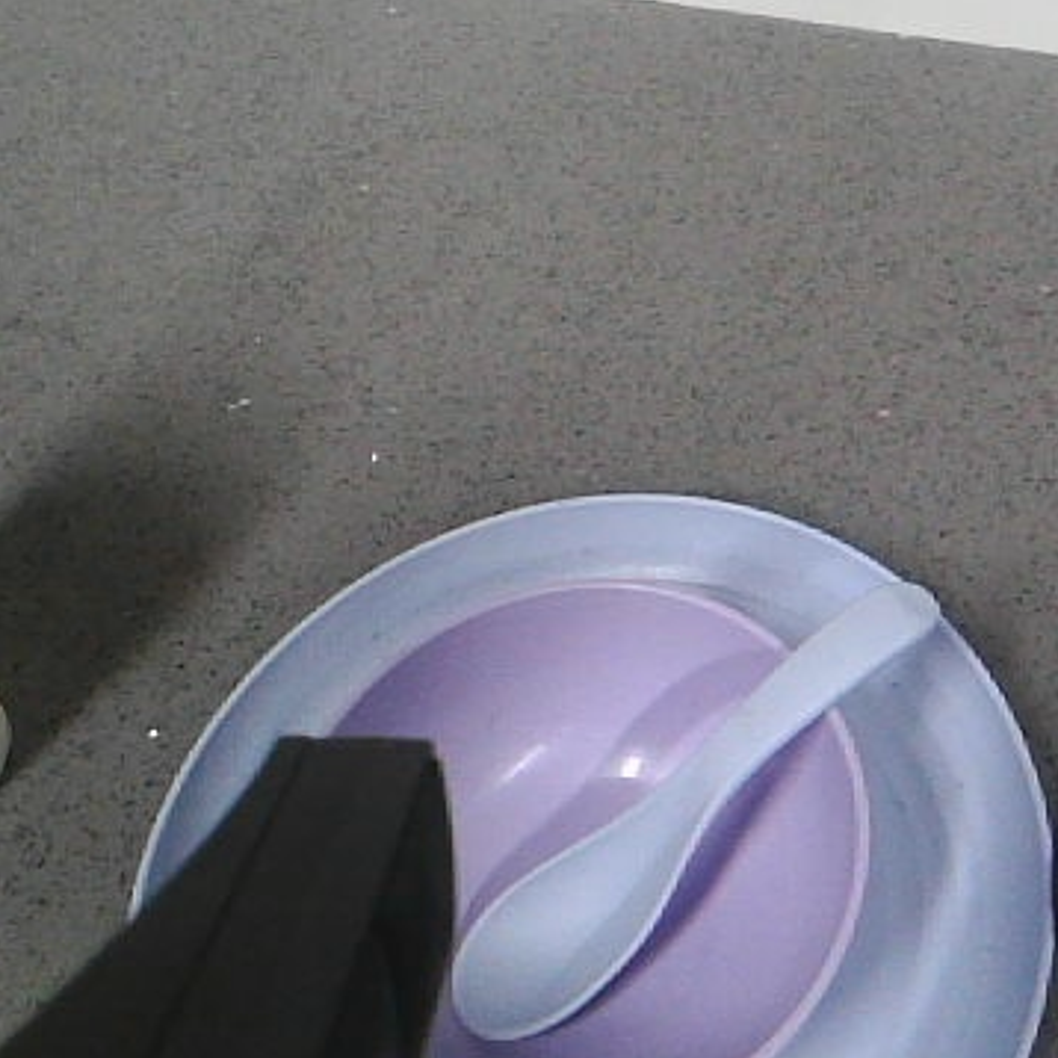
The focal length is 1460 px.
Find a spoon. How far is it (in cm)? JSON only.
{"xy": [545, 950], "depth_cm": 36.5}
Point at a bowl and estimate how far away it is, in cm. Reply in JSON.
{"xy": [562, 698], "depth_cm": 39.1}
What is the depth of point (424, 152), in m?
0.61
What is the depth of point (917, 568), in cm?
44.5
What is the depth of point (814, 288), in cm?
53.3
